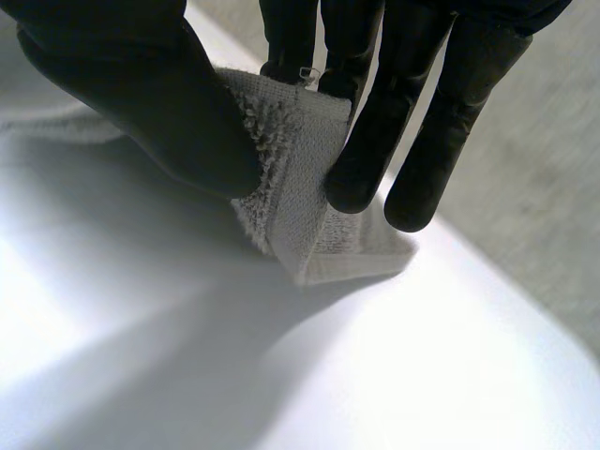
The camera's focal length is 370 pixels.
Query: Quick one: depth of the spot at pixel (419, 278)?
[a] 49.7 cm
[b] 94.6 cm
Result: a
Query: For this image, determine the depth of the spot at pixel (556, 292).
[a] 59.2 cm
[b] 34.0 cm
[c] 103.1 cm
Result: a
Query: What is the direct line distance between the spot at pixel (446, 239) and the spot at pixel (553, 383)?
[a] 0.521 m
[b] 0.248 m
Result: b
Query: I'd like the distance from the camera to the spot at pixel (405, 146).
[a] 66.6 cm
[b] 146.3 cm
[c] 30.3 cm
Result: a
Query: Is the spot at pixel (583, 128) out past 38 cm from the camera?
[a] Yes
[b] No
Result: a
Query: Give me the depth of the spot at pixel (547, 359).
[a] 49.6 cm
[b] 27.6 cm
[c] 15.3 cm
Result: a
